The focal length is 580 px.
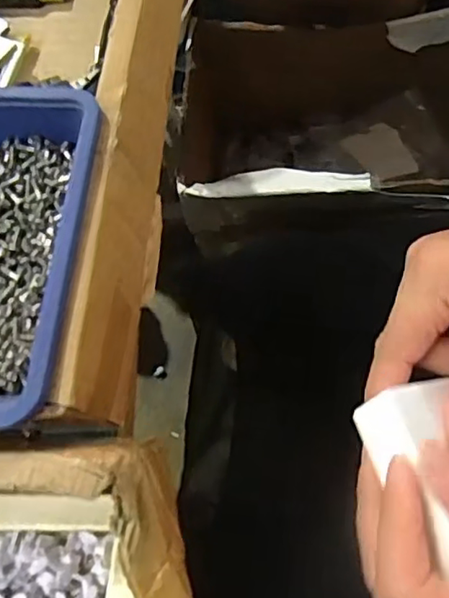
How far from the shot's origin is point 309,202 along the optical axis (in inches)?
27.18

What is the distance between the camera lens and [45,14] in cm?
30.9

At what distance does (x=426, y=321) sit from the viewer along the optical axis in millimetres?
249

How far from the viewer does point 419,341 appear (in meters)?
0.251

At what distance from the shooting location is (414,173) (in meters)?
0.855

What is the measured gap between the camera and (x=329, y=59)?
86.8 centimetres

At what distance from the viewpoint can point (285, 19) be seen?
854mm

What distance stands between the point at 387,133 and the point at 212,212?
0.312m

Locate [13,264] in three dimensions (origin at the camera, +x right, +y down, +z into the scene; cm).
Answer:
(-7.9, -1.7, 23.5)

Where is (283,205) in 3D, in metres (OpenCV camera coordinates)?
(0.076, -0.122, 0.706)

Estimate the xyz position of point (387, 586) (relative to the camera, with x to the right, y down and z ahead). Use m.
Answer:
(0.053, 0.087, 0.201)

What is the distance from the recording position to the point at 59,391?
0.645 feet

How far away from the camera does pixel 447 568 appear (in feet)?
0.696
